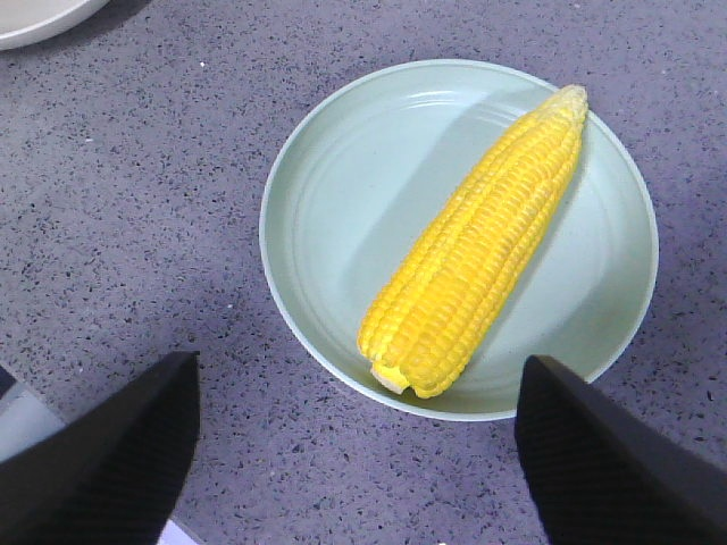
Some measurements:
The pale green plate located at (341, 216) — depth? Answer in a sentence. -> I'd estimate 30.5 centimetres.
Of the spot at pixel (364, 111) and the spot at pixel (695, 432), which one is farther from the camera? Answer in a sentence. -> The farther one is the spot at pixel (364, 111).
How far does the spot at pixel (40, 435) lie from the point of view of this shot? Tell me briefly. -> Approximately 27.1 centimetres.
Is the spot at pixel (548, 318) in excess of 10 centimetres from the lens? Return a boolean. -> true
depth from camera for the spot at pixel (333, 430)
Tell me briefly. -> 27.1 centimetres from the camera.
Give me the range from the camera to the spot at pixel (224, 286). Tell me briefly. -> Around 29.8 centimetres.
Distance of the spot at pixel (139, 341) from the lens? Tell me briefly. -> Approximately 28.8 centimetres.
